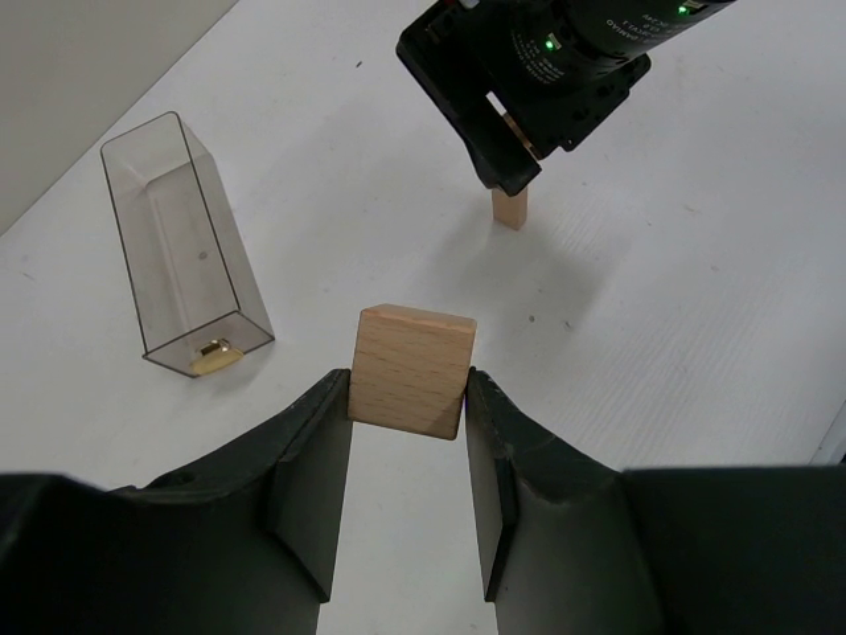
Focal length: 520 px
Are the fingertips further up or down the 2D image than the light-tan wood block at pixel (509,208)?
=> down
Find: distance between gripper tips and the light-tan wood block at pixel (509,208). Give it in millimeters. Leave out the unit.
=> 290
